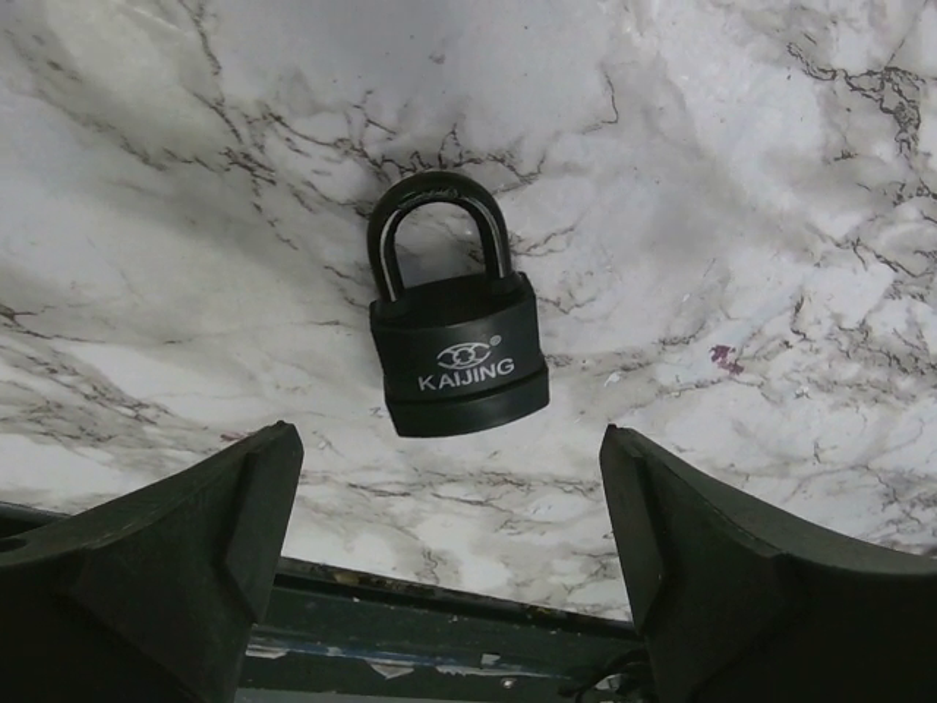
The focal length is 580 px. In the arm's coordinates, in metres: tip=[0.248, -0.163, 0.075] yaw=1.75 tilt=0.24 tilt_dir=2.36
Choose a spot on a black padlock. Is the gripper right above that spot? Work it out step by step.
Black padlock: pixel (457, 340)
Spot straight below the gripper: (428, 342)
Error right in the image ≈ 0.008 m
Error up in the image ≈ 0.000 m
Image right, in the arm's axes = (cos(yaw), sin(yaw)) = (cos(1.75), sin(1.75)) = (-0.178, 0.984)
Image up, in the arm's axes = (-sin(yaw), cos(yaw)) = (-0.984, -0.178)
Move = error right * image right + error up * image up = 0.008 * (-0.178, 0.984) + 0.000 * (-0.984, -0.178) = (-0.001, 0.008) m
Goal = tip + move = (0.248, -0.163) + (-0.001, 0.008) = (0.247, -0.155) m
Distance to move = sqrt((-0.001)^2 + 0.008^2) = 0.008 m
Lined up (within 0.02 m)? 0.008 < 0.02, so yes
